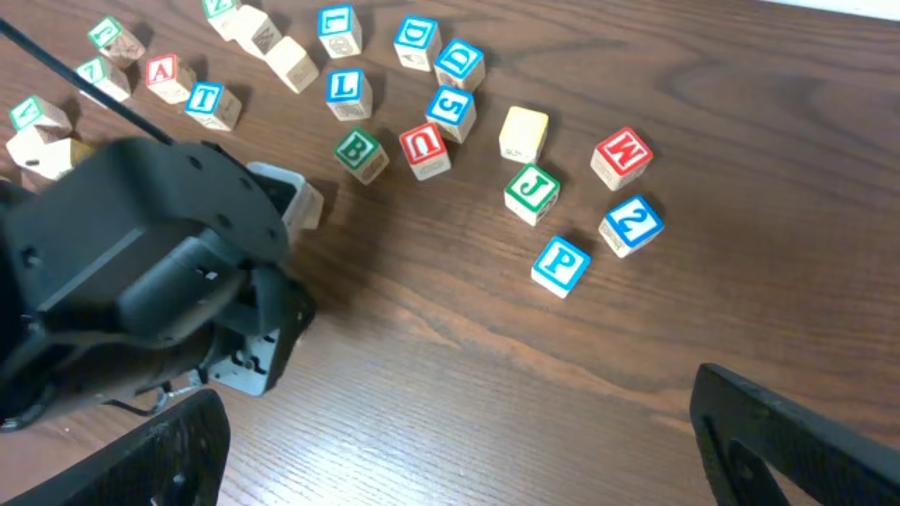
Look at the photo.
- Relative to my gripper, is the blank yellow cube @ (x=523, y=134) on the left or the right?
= right
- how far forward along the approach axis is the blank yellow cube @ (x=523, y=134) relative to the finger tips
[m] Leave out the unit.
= 0.28
